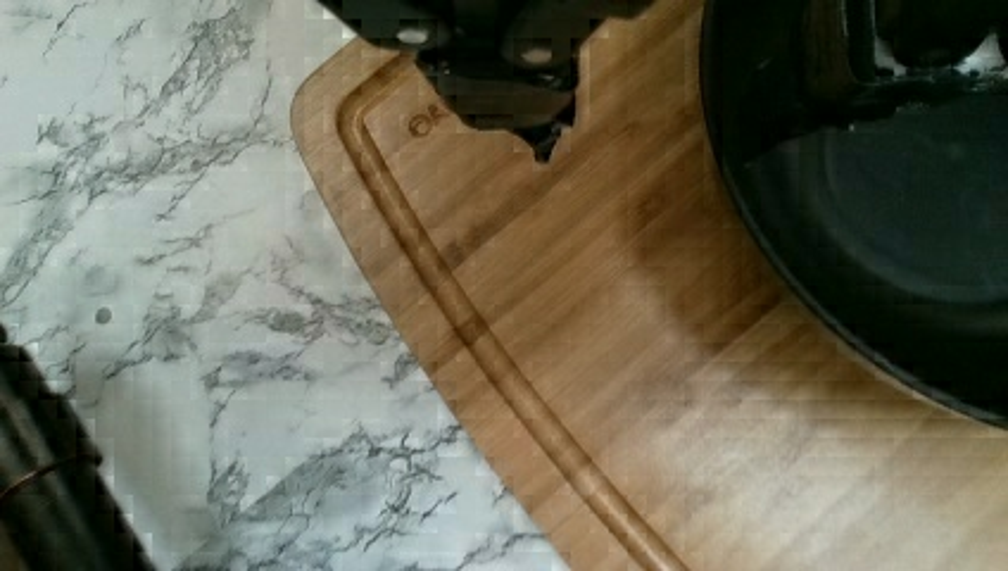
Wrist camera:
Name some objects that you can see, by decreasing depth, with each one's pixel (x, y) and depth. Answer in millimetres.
- wooden cutting board: [600, 319]; 228 mm
- black frying pan: [892, 229]; 222 mm

